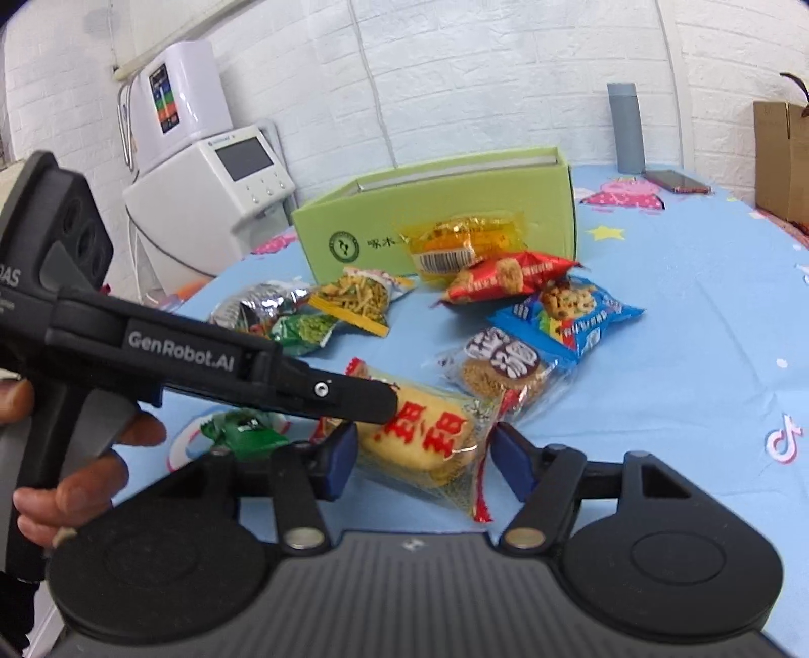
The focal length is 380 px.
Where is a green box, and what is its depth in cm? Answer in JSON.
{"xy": [349, 227], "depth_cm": 36.7}
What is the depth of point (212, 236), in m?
0.800
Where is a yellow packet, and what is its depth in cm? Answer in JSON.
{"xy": [445, 247], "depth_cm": 30.1}
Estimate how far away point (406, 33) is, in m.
0.639
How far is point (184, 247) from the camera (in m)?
0.841
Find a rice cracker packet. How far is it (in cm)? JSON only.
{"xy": [434, 444], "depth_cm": 12.9}
